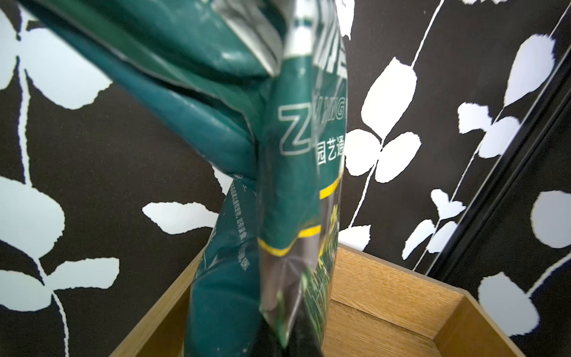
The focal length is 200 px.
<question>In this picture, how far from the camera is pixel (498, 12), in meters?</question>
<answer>~0.266 m.</answer>
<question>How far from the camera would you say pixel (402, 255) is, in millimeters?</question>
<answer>~411 mm.</answer>
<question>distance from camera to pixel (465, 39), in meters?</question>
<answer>~0.268 m.</answer>
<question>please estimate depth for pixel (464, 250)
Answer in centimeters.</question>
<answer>~41.8 cm.</answer>
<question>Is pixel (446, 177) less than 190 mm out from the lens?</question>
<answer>No.</answer>
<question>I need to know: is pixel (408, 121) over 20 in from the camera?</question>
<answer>No.</answer>
